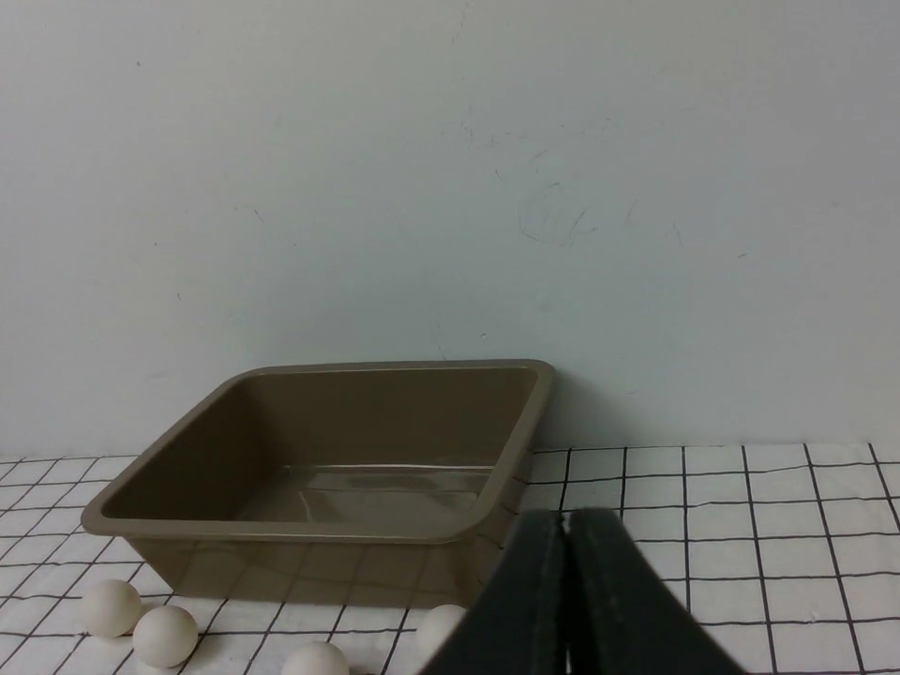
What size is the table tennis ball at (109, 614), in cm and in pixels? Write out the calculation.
Physical size ≈ 4.0 cm
Edge pixels: (109, 579), (109, 637)
Size in the image = 637 − 579 = 58 px
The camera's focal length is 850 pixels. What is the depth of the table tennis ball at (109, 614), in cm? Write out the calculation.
Depth = focal length × physical size ÷ size in the image = 850 × 4.0 ÷ 58 = 58.6 cm
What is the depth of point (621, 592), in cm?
9.1
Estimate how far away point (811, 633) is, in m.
0.518
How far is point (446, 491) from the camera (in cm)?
71.5
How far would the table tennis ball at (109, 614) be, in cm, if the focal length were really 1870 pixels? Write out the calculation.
Depth = focal length × physical size ÷ size in the image = 1870 × 4.0 ÷ 58 = 129.0 cm
